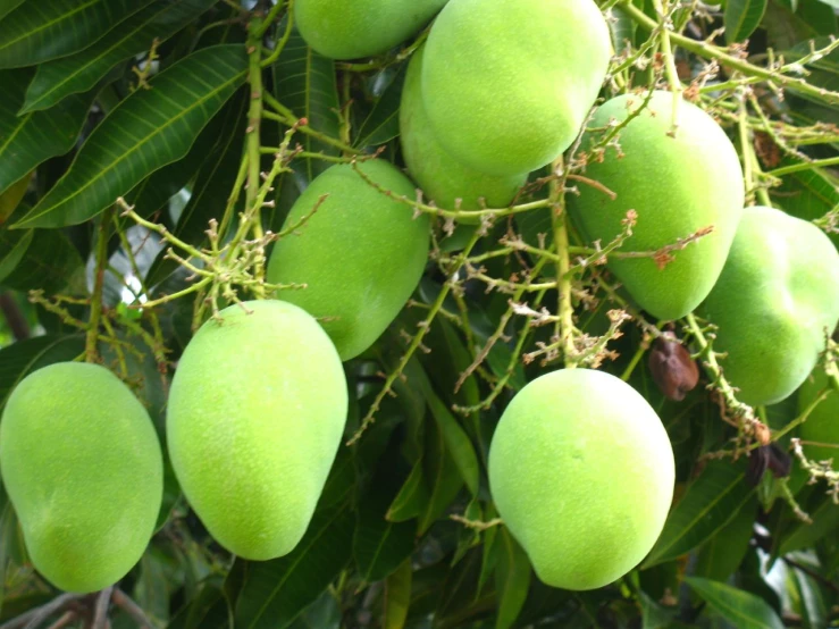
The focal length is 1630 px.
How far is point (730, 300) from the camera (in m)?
0.806
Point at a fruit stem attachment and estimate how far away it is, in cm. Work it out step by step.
Pixel: (563, 265)
Edge pixels: (556, 160), (568, 367)
Apparent span = √((568 - 556)² + (367 - 160)²) = 207 px
True span ≈ 9.5 cm
Distance = focal length · true span / apparent span = 1630 · 9.5 / 207 = 74.8 cm
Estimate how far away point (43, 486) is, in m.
0.719
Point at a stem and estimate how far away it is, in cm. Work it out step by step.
Pixel: (98, 288)
Edge pixels: (90, 361), (107, 209)
Apparent span = √((107 - 90)² + (361 - 209)²) = 153 px
True span ≈ 7.5 cm
Distance = focal length · true span / apparent span = 1630 · 7.5 / 153 = 79.9 cm
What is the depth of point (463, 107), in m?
0.709
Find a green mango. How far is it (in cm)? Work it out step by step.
Pixel: (257, 425)
Edge pixels: (248, 556), (268, 300)
Apparent span = √((268 - 248)² + (556 - 300)²) = 257 px
True span ≈ 10.5 cm
Distance = focal length · true span / apparent span = 1630 · 10.5 / 257 = 66.6 cm
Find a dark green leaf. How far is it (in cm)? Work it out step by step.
Pixel: (143, 134)
Edge pixels: (16, 225), (243, 48)
Apparent span = √((243 - 16)² + (225 - 48)²) = 288 px
True span ≈ 14.7 cm
Distance = focal length · true span / apparent span = 1630 · 14.7 / 288 = 83.2 cm
